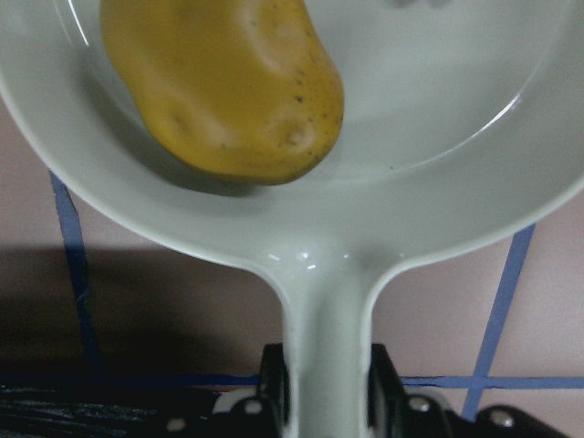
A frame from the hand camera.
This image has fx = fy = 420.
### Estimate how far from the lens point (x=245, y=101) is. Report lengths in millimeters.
129 millimeters

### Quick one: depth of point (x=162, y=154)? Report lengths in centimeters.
16.9 centimeters

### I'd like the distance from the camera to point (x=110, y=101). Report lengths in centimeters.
17.0 centimeters

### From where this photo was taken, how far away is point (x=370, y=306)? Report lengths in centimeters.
14.2 centimeters

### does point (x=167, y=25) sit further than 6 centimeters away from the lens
yep

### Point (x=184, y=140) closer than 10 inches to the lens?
yep

